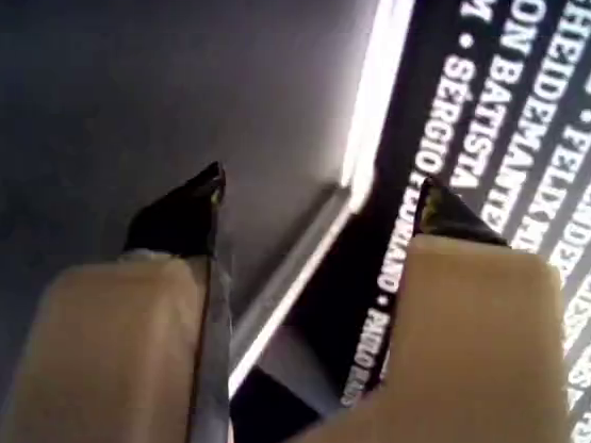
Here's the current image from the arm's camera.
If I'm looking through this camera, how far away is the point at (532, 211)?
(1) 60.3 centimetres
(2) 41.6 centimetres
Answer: 1
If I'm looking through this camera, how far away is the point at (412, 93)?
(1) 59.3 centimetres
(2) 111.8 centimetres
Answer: 1
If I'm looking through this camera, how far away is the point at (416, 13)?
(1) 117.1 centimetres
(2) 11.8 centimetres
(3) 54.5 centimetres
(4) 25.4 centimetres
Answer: 3
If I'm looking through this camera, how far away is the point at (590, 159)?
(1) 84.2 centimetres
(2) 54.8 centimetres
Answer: 2
